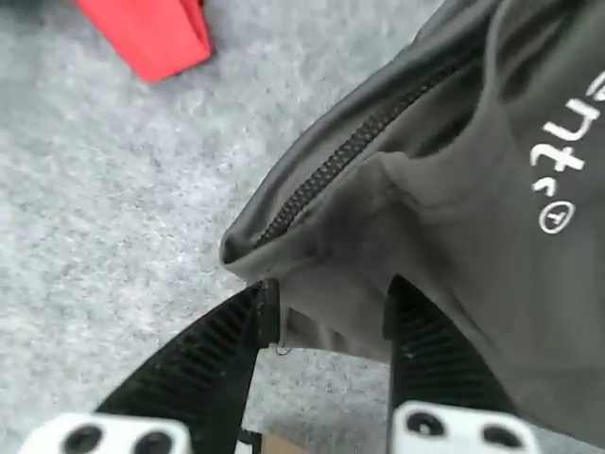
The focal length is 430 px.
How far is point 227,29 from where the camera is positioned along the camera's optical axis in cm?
12.4

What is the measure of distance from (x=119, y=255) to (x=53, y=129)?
0.155 ft

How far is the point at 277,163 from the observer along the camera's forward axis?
13.6 cm

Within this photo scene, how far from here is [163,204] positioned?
5.77 inches

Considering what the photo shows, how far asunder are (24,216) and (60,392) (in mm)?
84

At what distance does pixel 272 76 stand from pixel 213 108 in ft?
0.068

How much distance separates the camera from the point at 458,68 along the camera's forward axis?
0.121m

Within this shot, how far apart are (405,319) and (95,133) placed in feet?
0.355

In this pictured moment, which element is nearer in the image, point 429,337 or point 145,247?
point 429,337

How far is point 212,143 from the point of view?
137 mm

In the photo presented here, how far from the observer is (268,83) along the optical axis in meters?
0.130

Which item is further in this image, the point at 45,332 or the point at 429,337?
the point at 45,332

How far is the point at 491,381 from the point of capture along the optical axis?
87 millimetres

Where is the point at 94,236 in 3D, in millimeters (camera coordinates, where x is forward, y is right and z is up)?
(152, -70, -5)

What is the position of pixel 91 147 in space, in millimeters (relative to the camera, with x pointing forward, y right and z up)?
(138, -64, 25)

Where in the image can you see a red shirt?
[152,33]

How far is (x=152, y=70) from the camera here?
119 mm
